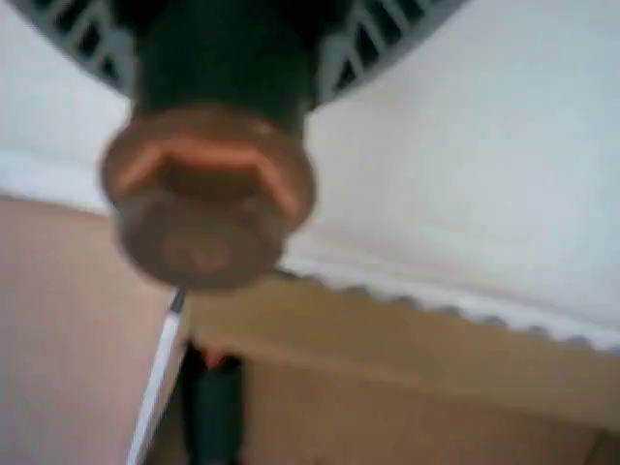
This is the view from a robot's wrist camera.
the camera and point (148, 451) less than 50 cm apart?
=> Yes
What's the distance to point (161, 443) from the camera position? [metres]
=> It's about 0.250 m away.
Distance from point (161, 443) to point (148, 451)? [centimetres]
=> Around 0.8 cm.
